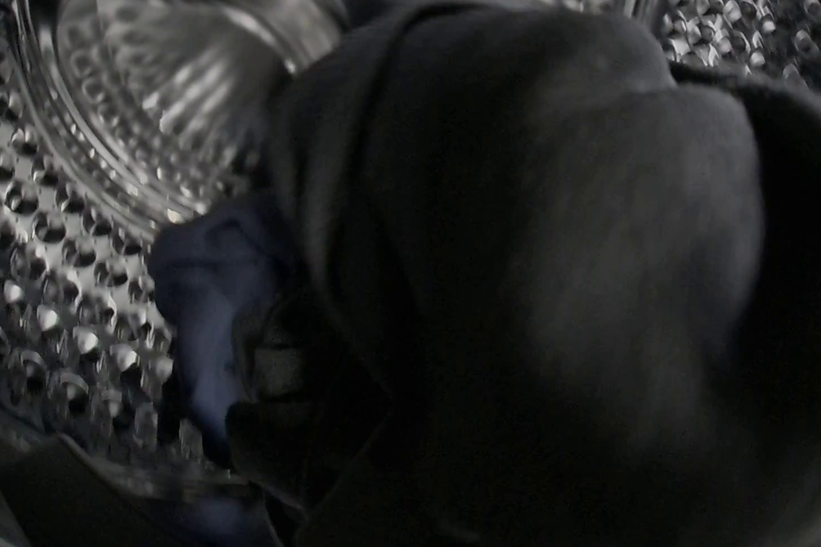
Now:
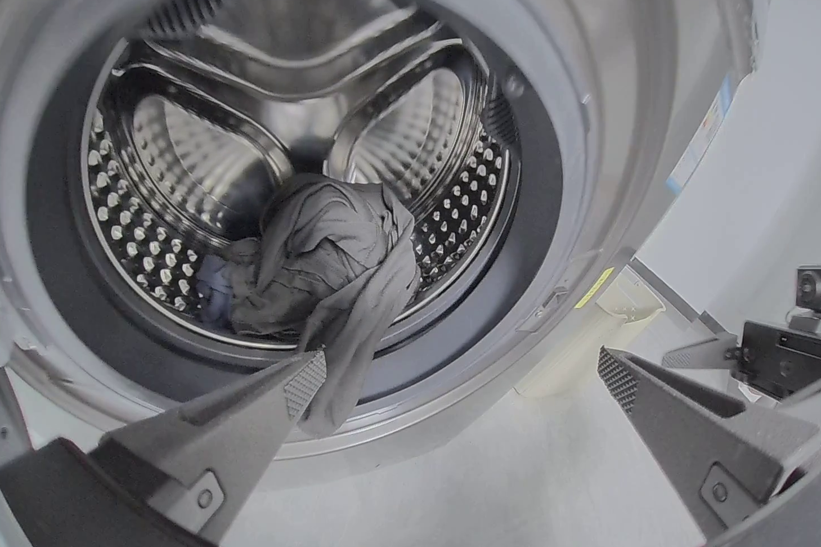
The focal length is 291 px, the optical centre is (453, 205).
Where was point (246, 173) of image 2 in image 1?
[246, 94]
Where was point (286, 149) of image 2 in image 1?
[325, 17]
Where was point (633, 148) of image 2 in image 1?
out of view
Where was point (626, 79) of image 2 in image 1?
out of view
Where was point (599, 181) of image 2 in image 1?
out of view
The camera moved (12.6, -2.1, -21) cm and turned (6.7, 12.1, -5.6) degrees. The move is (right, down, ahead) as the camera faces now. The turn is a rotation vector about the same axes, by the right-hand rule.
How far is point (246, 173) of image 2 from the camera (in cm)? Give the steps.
Same point in image 1: (246, 94)
Lens distortion: too large to triangulate
Depth by eye ≈ 33.7 cm
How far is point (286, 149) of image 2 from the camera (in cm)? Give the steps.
Same point in image 1: (325, 17)
Lens distortion: too large to triangulate
Depth by eye ≈ 33.7 cm
